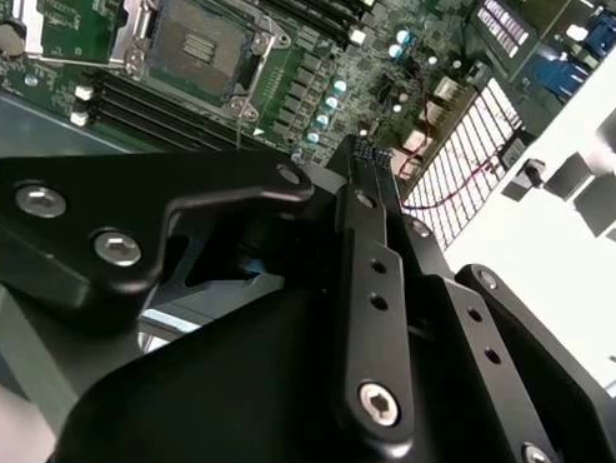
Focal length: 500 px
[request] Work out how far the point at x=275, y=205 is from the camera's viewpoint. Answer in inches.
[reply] 4.4 inches
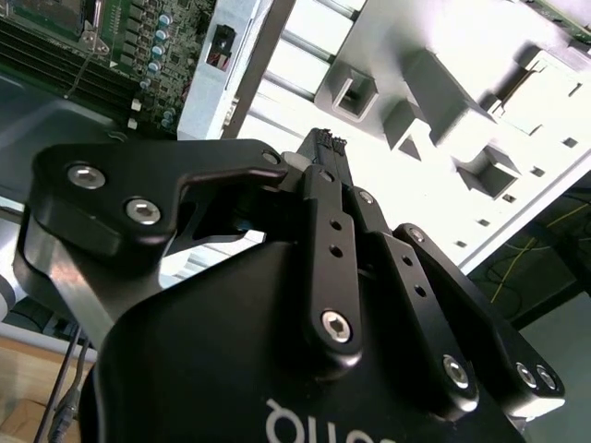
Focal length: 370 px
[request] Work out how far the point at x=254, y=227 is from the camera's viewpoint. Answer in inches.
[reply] 4.5 inches
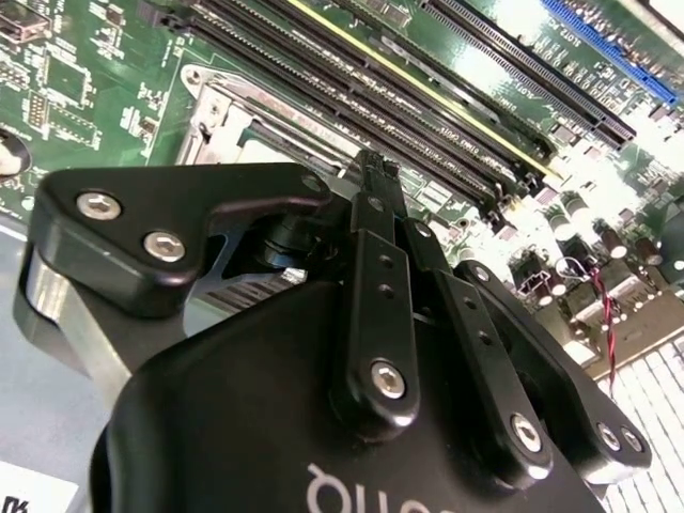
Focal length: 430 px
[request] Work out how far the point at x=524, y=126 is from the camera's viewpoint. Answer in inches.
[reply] 6.3 inches
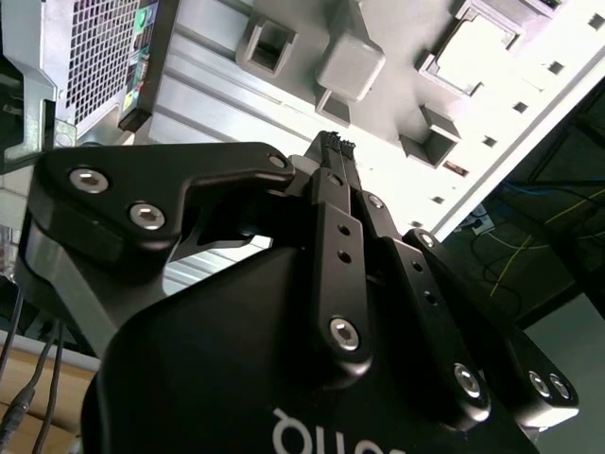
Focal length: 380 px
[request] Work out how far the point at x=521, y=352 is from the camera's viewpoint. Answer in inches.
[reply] 3.8 inches
